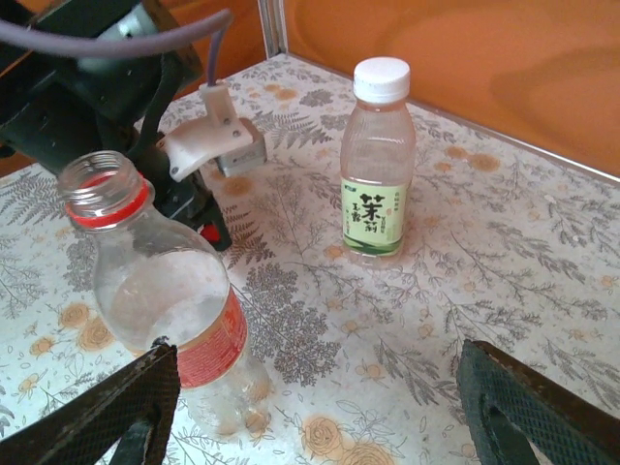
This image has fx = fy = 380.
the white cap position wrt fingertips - 0.046 metres to the right, 0.053 metres up and 0.209 metres forward
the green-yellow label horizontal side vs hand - right
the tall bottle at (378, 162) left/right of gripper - right
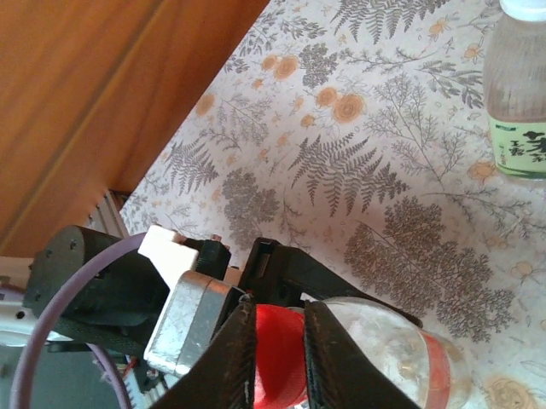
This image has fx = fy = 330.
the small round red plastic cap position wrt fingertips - 0.000 metres to the right, 0.016 metres down and 0.009 metres back
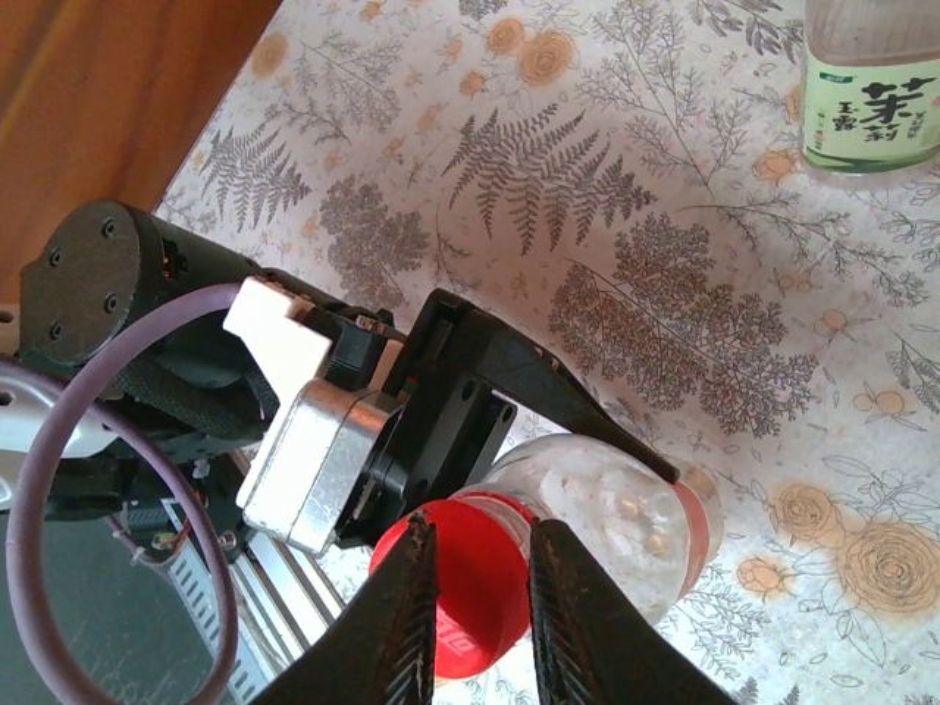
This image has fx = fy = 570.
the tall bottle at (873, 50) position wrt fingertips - 0.132 metres to the right, 0.078 metres up and 0.146 metres forward
